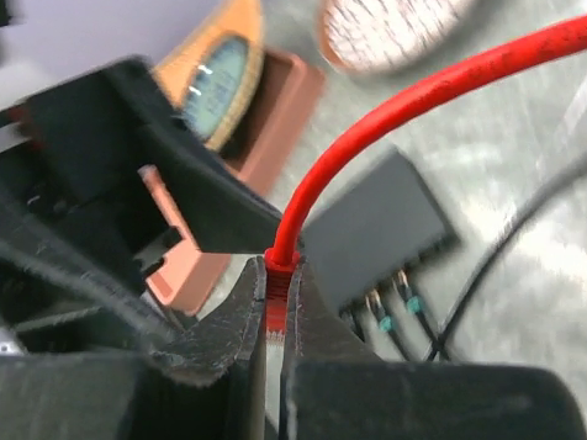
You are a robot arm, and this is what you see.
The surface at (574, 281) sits 0.322 meters from the camera.
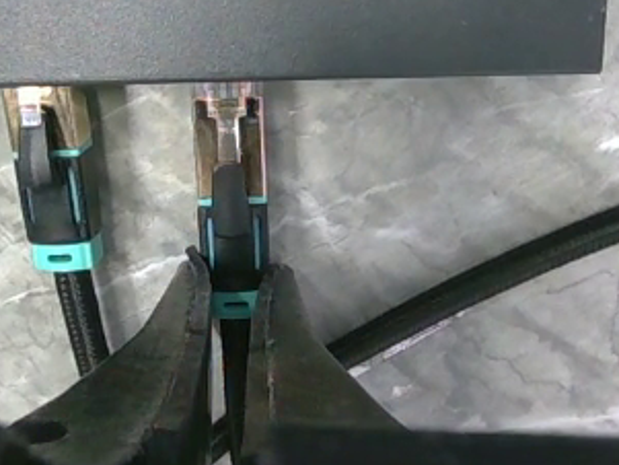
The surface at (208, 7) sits 0.116 meters from the camera.
